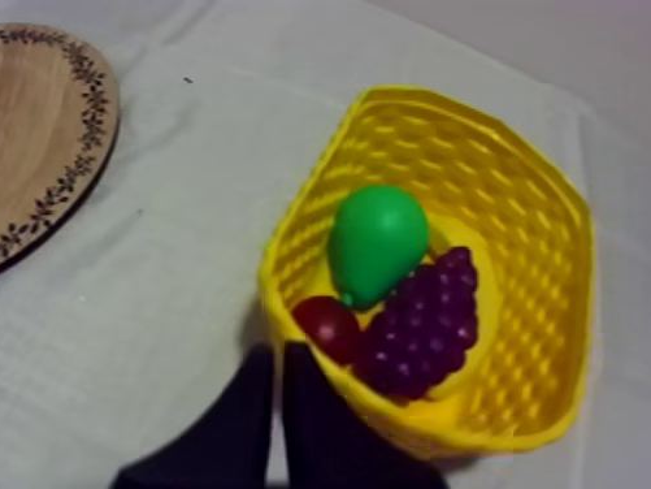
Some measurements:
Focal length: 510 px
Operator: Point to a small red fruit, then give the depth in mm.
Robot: (326,325), 285 mm
